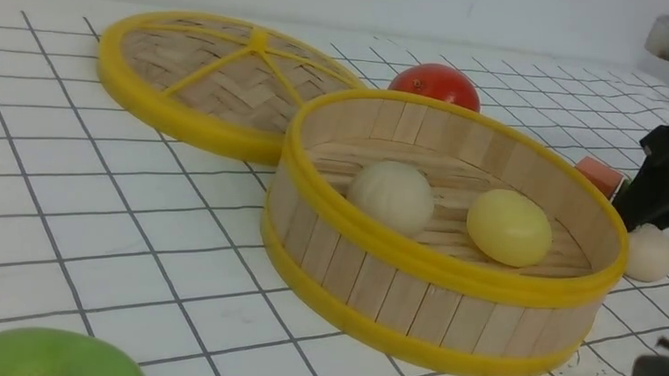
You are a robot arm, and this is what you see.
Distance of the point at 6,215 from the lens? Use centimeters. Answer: 43.8 cm
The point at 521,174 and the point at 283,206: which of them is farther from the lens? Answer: the point at 521,174
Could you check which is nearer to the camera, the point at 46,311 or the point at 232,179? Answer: the point at 46,311
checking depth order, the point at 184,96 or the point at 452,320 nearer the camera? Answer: the point at 452,320
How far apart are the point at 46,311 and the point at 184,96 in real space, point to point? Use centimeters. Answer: 22.5 cm
